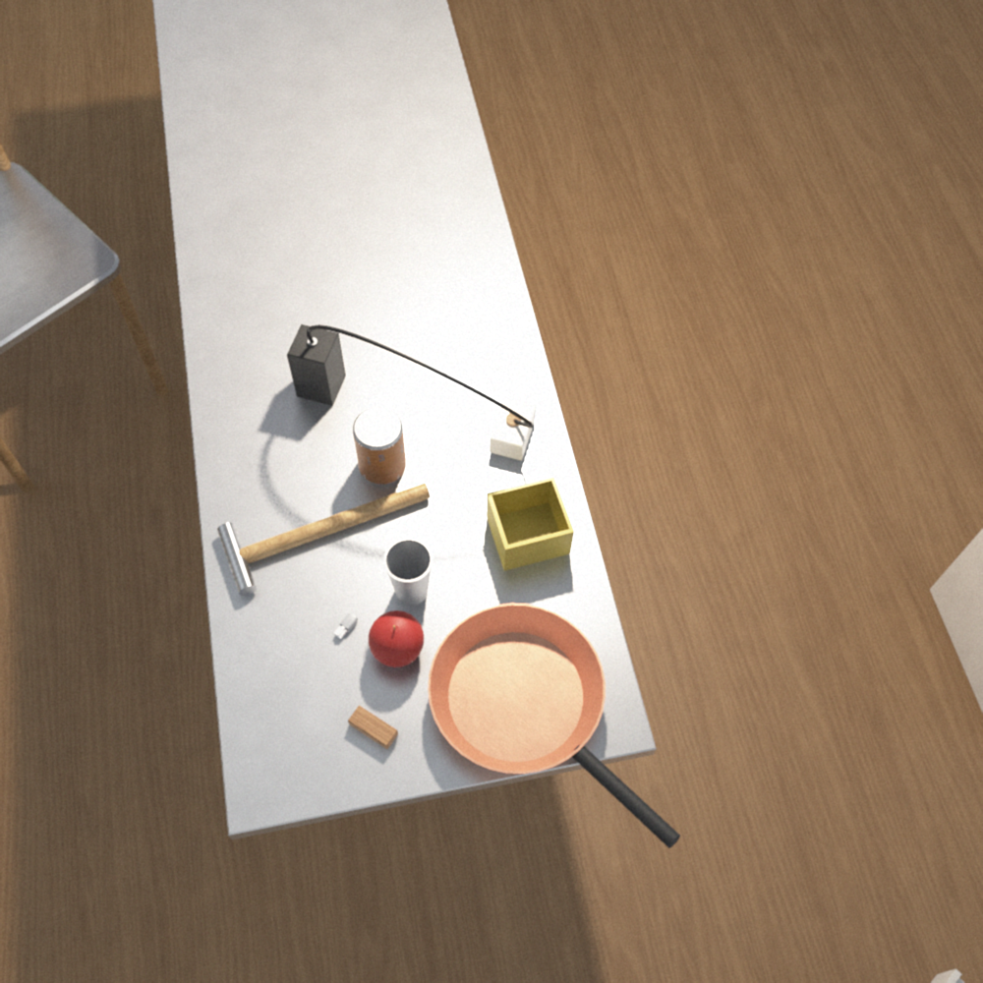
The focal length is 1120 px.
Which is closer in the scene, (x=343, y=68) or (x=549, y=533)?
(x=549, y=533)

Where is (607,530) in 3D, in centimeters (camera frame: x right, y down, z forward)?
(26.1, 8.8, 253.9)

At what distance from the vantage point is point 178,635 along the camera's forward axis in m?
2.400

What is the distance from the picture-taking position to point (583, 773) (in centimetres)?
227.0

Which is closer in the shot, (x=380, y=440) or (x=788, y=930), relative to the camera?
(x=380, y=440)

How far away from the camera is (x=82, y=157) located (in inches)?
120.87

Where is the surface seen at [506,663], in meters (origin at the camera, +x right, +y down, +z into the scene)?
(0.021, 0.240, 1.573)

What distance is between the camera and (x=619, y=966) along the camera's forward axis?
2095 mm

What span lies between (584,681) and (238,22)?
4.919 ft

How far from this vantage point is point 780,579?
2.486 m

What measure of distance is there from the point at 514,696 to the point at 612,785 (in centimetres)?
19.1

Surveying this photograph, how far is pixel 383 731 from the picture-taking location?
1508mm

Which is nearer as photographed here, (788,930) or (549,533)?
(549,533)

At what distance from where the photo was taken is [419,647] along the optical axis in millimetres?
1537

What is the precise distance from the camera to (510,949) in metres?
2.107

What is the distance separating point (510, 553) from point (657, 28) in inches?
92.19

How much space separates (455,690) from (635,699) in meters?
0.249
